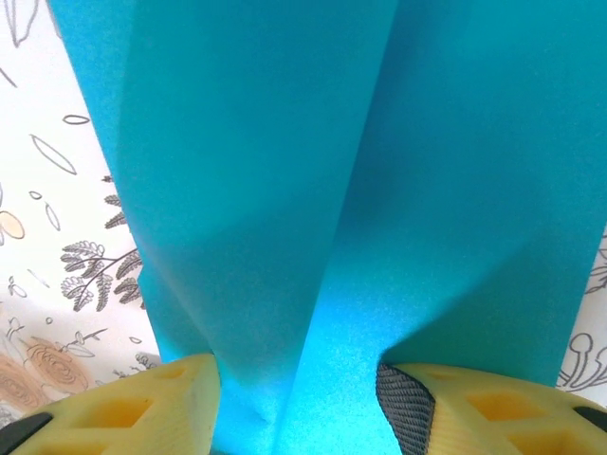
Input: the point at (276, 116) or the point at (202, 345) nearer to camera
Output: the point at (276, 116)
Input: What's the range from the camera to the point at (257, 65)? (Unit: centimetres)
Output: 6.2cm
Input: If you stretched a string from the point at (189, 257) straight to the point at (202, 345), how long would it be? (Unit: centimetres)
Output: 2.8cm
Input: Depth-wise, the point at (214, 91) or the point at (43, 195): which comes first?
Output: the point at (214, 91)
